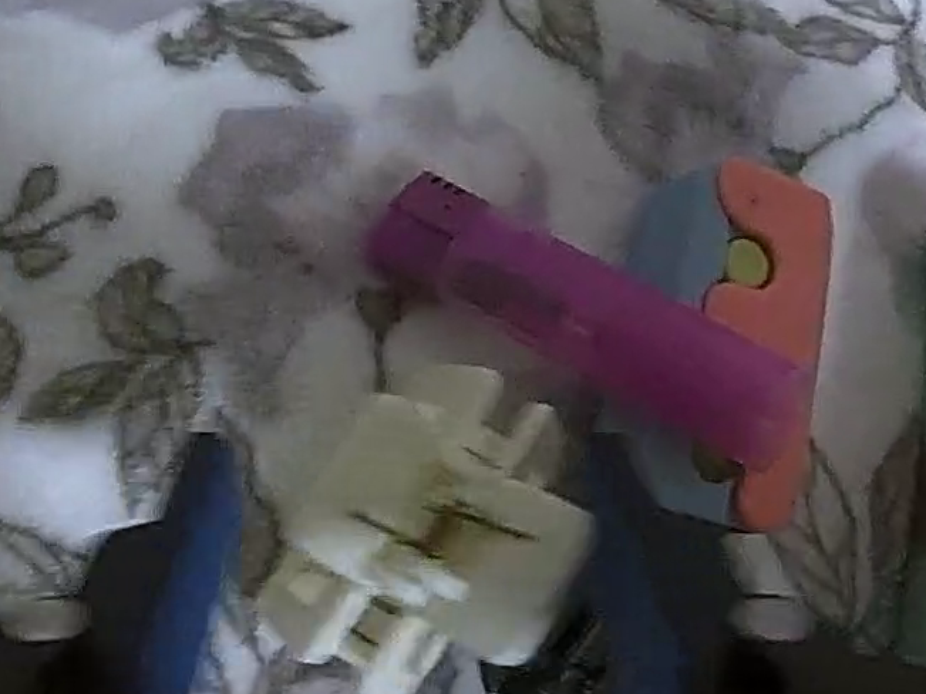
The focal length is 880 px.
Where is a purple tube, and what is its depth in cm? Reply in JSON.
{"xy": [579, 310], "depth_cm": 14.2}
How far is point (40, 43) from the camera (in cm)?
15.6
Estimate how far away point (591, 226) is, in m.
0.170
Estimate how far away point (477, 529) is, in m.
0.110
